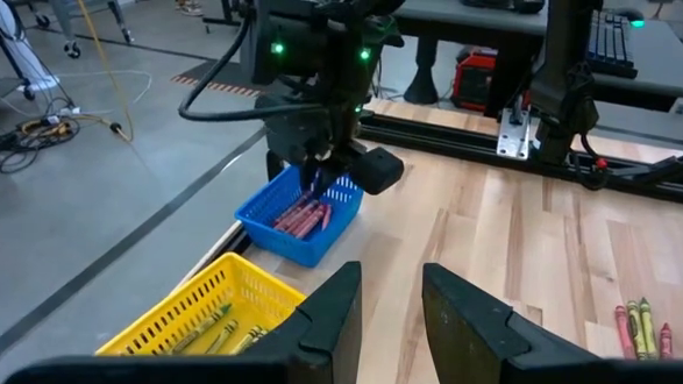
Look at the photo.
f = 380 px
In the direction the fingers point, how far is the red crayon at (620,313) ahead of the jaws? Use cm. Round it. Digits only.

25

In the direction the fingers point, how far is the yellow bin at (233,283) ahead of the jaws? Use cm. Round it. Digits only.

26

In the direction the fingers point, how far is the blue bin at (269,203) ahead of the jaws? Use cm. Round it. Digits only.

38

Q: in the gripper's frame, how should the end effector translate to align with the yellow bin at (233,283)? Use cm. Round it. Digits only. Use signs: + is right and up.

[-15, -16]

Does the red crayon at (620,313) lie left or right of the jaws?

right

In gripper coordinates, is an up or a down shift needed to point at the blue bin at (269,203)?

down

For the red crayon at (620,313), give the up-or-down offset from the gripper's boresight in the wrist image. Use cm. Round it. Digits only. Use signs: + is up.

-19

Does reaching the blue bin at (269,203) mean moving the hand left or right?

left

